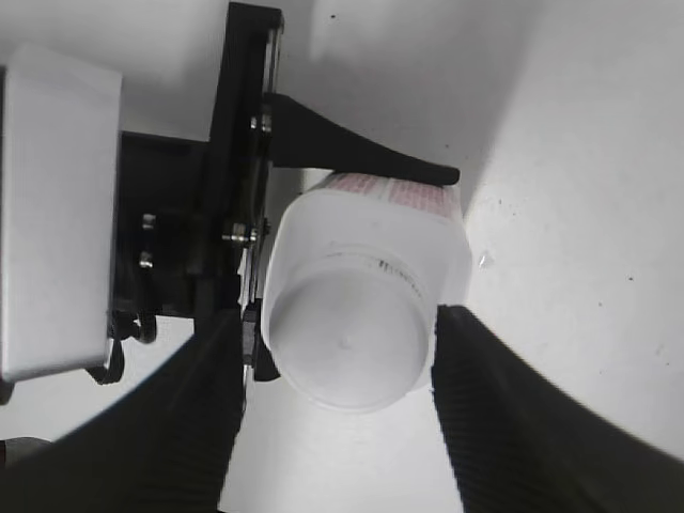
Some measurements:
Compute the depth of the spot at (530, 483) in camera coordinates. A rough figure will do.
about 7 cm
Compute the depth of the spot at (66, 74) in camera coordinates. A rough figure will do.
about 11 cm
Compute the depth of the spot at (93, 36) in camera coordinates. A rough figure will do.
about 24 cm
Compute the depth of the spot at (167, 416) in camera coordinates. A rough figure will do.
about 8 cm
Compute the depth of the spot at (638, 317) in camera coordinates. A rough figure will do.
about 23 cm
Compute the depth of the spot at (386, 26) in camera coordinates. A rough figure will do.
about 21 cm
